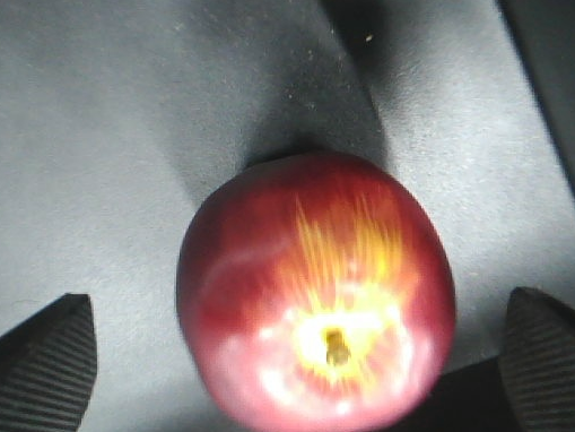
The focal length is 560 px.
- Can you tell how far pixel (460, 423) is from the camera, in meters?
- approximately 0.202 meters
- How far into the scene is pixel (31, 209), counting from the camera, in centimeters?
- approximately 19.7 centimeters
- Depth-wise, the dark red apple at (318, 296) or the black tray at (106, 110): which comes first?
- the dark red apple
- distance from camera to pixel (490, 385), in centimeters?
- approximately 20.8 centimeters
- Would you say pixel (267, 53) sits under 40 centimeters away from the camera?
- yes
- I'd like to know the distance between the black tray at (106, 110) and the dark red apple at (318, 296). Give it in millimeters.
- approximately 98 millimeters
